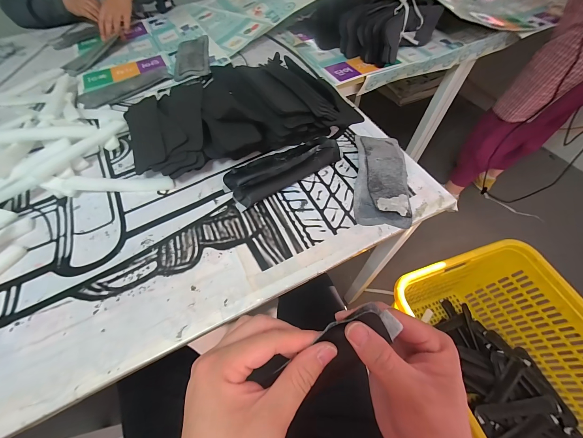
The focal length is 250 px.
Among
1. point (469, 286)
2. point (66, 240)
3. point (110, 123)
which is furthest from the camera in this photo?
point (469, 286)

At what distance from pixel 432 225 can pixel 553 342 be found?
65.3 cm

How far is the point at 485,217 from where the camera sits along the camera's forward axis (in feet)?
4.676

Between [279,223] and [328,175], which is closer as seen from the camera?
[279,223]

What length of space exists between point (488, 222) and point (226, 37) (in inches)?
63.40

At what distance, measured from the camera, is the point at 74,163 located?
502 millimetres

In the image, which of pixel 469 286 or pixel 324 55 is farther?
pixel 469 286

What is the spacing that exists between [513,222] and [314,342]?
5.893 ft

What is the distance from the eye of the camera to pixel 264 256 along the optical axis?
38.6cm

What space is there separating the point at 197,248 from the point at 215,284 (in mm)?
73

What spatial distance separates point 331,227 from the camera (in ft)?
1.361

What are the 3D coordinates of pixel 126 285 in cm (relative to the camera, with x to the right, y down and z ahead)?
(-24.9, 10.0, 37.1)

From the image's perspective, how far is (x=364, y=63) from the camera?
732mm

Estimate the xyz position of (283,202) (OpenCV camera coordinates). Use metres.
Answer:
(-0.014, -0.029, 0.445)

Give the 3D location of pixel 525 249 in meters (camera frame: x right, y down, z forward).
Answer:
(0.780, 0.101, 0.817)

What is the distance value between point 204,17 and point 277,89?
729 millimetres

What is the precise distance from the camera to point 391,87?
207.8cm

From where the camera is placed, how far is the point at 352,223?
1.365 feet

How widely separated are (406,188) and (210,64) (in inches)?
24.76

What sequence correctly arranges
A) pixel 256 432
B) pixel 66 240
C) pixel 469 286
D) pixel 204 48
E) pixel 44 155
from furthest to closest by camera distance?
pixel 469 286, pixel 204 48, pixel 44 155, pixel 66 240, pixel 256 432

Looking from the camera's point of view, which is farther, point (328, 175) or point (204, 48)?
point (204, 48)

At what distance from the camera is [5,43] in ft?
2.884

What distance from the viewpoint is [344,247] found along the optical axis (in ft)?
1.283
